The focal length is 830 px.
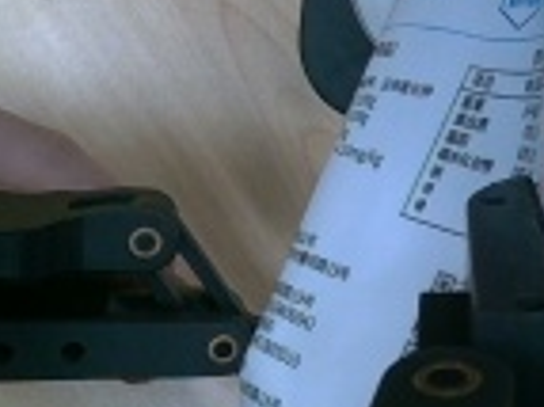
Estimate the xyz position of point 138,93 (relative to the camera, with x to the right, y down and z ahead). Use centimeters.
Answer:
(-3.9, -3.4, 27.1)

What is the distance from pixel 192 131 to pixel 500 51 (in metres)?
0.147

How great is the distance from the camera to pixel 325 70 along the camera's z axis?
0.587ft

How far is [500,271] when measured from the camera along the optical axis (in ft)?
0.279

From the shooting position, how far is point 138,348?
0.143 metres

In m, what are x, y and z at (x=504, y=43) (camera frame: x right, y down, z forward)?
(0.039, -0.027, 0.135)

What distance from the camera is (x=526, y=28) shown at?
131 mm

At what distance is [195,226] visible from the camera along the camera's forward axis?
0.889ft

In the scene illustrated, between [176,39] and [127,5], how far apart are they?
0.059 ft

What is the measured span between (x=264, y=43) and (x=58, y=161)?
0.097 m

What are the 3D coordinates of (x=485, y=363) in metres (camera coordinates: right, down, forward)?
(0.019, 0.014, 0.072)

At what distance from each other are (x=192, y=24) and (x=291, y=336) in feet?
0.476

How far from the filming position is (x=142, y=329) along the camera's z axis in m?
0.143

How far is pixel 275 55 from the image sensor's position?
0.263 metres

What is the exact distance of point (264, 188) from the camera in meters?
0.266

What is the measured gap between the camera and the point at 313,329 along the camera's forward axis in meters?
0.147
